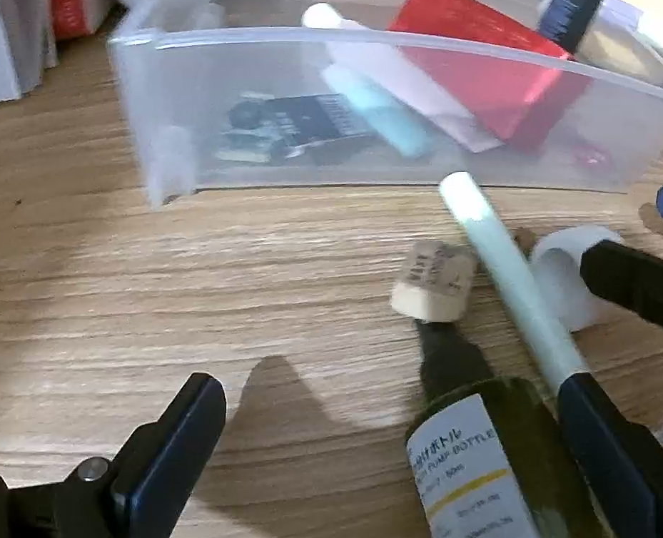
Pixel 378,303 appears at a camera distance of 6.2 inches.
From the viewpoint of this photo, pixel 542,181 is 7.7 inches away.
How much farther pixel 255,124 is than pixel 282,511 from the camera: 1.4 inches.
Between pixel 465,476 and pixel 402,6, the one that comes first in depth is pixel 465,476.
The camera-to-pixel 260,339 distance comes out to 5.8 inches.
